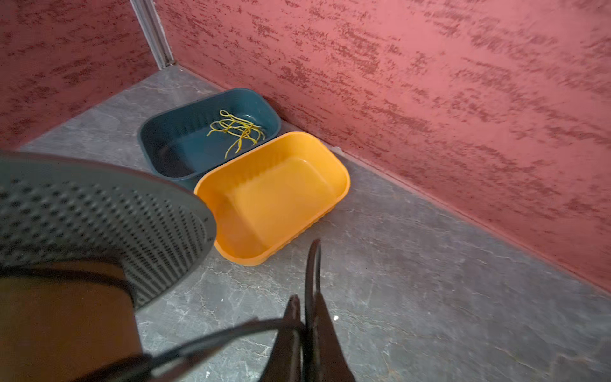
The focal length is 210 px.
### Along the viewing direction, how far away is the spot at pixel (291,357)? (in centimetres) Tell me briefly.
Measured from the camera, the spot at pixel (291,357) is 6.2 cm away.

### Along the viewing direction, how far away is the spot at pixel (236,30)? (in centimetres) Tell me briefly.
Measured from the camera, the spot at pixel (236,30) is 45.2 cm away.

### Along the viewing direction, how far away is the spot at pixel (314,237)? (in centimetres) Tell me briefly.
Measured from the camera, the spot at pixel (314,237) is 38.3 cm away.

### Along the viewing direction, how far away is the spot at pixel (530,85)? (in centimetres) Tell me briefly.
Measured from the camera, the spot at pixel (530,85) is 27.0 cm away.

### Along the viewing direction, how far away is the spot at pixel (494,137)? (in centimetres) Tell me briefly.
Measured from the camera, the spot at pixel (494,137) is 33.1 cm away.

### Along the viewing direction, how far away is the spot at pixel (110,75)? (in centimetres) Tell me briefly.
Measured from the camera, the spot at pixel (110,75) is 54.9 cm away.

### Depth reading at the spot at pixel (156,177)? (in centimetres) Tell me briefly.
The spot at pixel (156,177) appears at a camera distance of 9.4 cm.

